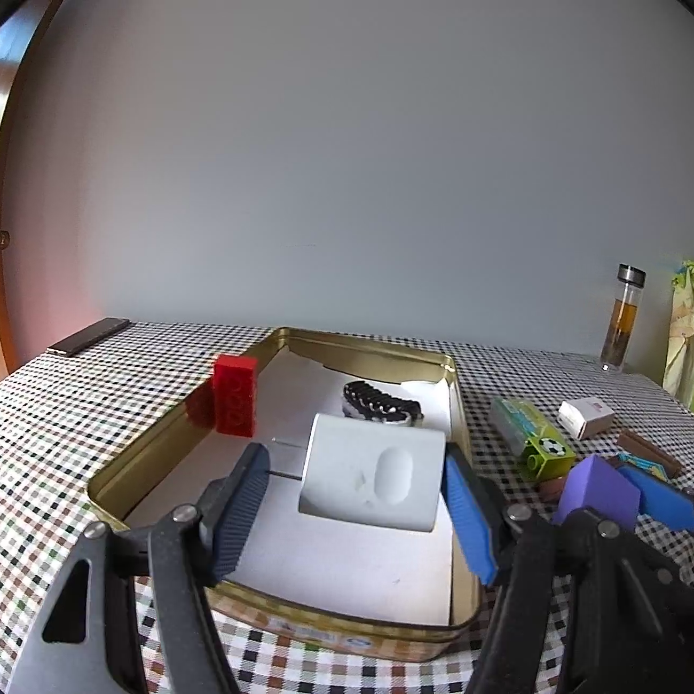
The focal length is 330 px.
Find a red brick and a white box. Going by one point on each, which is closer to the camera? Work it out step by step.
Red brick: at (235, 394), depth ≈ 22.7 cm
White box: at (372, 476), depth ≈ 10.0 cm
Depths: 10.0 < 22.7
Answer: white box
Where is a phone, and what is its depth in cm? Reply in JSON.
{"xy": [88, 337], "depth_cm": 39.3}
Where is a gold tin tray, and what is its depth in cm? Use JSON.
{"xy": [164, 459], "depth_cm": 18.5}
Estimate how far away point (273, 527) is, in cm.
17.1
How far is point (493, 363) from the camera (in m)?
0.467
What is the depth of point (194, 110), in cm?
37.8
